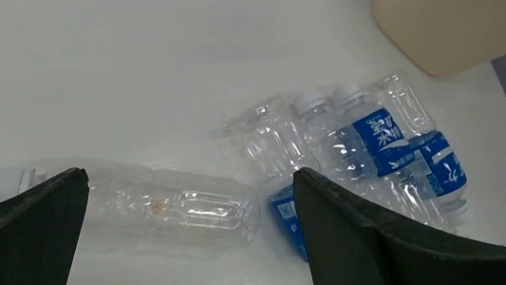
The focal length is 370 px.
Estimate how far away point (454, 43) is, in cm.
50.8
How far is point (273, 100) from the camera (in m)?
0.44
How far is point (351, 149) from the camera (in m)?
0.41
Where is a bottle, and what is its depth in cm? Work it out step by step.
Position in the image: (171, 210)
Edges: (122, 241), (133, 165)
Span in pixels = √((133 - 122)² + (241 - 165)²) = 77 px
True span ≈ 6.8 cm
Depth = focal length · true span / span in pixels = 370 · 6.8 / 77 = 32.7 cm
